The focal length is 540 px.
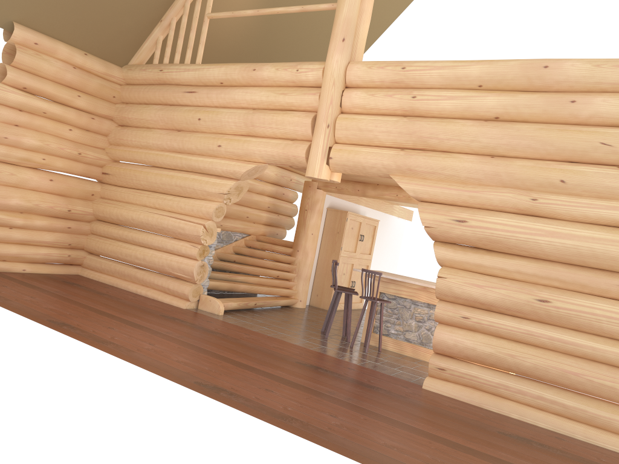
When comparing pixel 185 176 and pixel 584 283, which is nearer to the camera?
pixel 584 283

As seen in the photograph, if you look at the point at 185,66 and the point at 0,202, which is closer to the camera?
the point at 0,202

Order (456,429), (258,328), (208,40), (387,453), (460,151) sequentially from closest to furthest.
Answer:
(387,453) < (456,429) < (460,151) < (258,328) < (208,40)

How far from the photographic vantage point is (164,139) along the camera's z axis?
403 inches

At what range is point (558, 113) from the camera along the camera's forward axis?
671 centimetres

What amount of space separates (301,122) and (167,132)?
3101 mm

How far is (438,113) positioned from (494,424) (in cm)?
414

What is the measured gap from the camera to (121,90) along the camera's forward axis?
11.1 metres

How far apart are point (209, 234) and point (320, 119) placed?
2974 mm

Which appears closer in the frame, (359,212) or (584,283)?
(584,283)

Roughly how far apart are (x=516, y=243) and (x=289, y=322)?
4.81m

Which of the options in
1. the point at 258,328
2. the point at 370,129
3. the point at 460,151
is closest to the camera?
the point at 460,151

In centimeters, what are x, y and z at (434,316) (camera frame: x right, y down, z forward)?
(168, 114, 718)

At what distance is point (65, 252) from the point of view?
424 inches

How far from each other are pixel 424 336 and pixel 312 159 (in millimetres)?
3489

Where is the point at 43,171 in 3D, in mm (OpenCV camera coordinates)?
(-5094, -1151, 10255)

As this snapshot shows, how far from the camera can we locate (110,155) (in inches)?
438

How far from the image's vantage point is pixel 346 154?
319 inches

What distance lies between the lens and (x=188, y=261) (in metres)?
9.59

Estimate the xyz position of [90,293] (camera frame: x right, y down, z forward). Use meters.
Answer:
(-3.78, 1.07, 9.25)

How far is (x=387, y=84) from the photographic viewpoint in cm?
801

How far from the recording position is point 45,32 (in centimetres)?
971

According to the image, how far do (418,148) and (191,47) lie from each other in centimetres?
531
